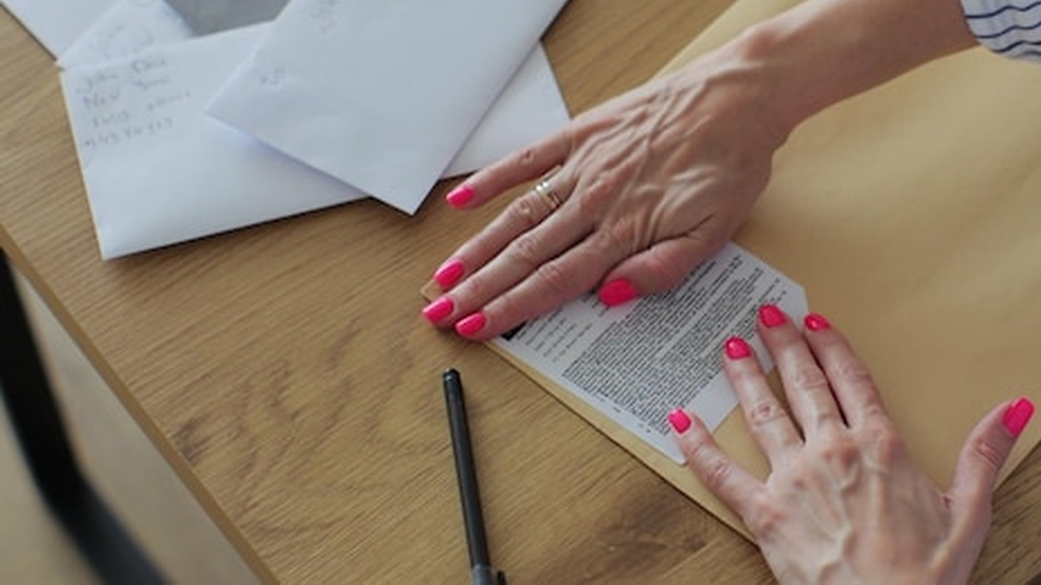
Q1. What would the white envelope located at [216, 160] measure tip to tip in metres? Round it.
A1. Around 0.22 metres, longest side.

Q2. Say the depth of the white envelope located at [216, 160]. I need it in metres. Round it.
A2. I'd estimate 0.97 metres.

